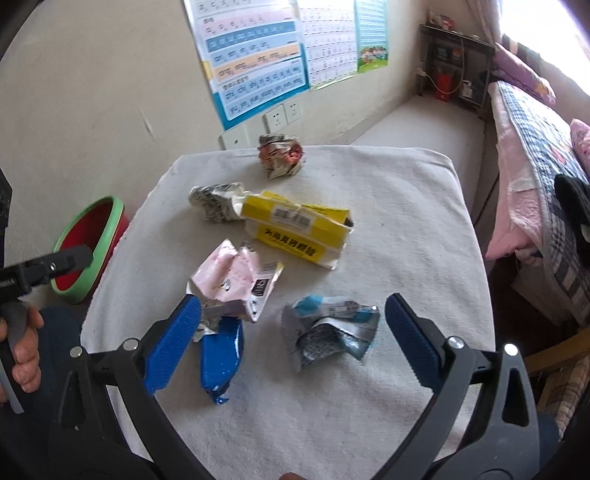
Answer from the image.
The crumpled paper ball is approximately 2.7 inches in width.
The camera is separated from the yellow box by 9.2 inches.
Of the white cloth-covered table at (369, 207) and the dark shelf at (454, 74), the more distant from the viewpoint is the dark shelf.
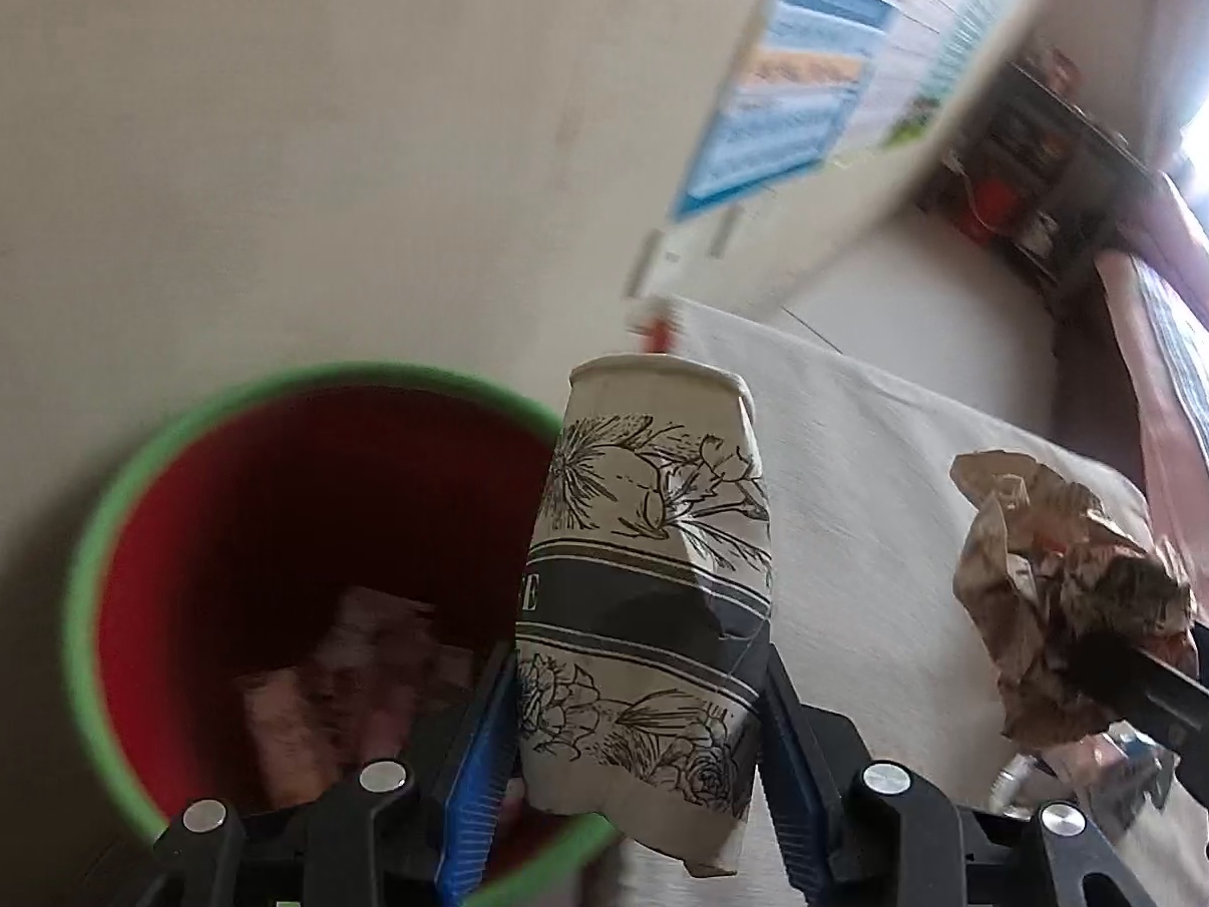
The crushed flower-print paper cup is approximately 1.7 inches in width.
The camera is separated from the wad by 5.3 inches.
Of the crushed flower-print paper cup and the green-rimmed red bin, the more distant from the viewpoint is the green-rimmed red bin.
